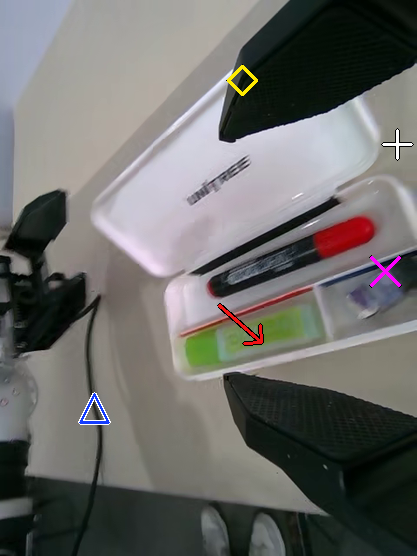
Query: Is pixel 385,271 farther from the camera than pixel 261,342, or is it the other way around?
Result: Pixel 261,342.
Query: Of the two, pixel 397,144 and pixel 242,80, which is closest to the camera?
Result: Pixel 242,80.
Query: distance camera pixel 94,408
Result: About 15.2 inches.
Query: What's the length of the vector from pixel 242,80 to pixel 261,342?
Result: About 7.2 inches.
